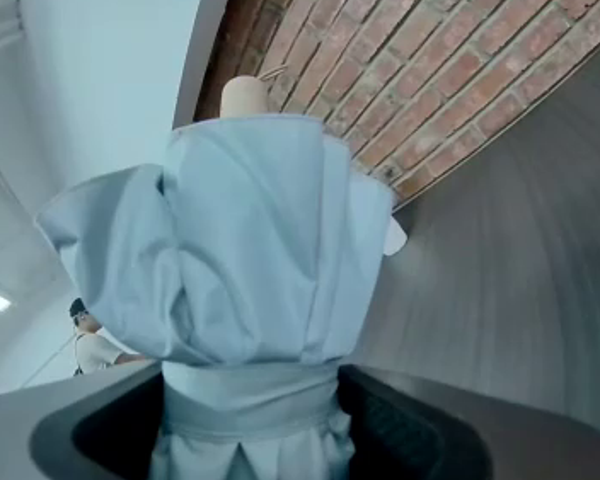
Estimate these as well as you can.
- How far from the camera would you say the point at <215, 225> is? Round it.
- 6 cm
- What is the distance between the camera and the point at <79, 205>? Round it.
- 5 cm
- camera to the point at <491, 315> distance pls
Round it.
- 25 cm
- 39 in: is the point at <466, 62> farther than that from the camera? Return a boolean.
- false
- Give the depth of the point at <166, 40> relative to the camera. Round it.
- 52 cm
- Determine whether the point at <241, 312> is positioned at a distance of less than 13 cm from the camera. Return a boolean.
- true
